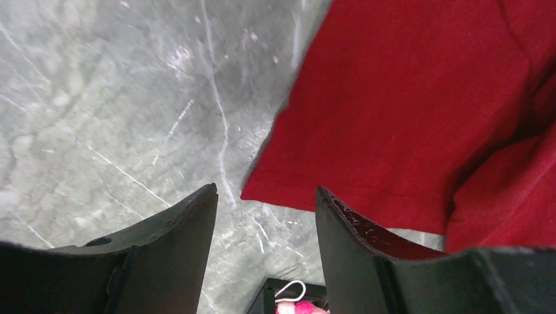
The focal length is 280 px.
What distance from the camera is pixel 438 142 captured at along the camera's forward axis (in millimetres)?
182

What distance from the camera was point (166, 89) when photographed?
0.496 feet

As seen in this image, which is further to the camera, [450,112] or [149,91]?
[450,112]

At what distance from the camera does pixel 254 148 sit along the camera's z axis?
0.578 feet

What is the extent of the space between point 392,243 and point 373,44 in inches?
4.39

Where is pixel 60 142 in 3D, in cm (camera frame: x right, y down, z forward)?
(-12.6, -0.9, 16.2)

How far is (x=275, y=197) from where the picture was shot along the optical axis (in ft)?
0.652

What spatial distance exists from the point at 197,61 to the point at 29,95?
0.296 ft

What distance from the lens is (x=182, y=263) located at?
0.095 m

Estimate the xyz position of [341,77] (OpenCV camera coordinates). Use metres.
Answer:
(0.035, -0.045, 0.156)

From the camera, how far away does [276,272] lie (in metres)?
0.246

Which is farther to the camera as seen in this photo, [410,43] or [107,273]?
[410,43]

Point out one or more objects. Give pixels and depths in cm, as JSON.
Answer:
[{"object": "small black tray", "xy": [274, 288], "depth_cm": 24.8}]

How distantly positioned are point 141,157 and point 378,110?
147 mm

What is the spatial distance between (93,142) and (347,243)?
0.156 m

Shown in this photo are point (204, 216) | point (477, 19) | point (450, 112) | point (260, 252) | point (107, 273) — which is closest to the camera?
point (107, 273)

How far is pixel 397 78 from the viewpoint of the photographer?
159 mm

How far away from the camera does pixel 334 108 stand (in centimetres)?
16.6
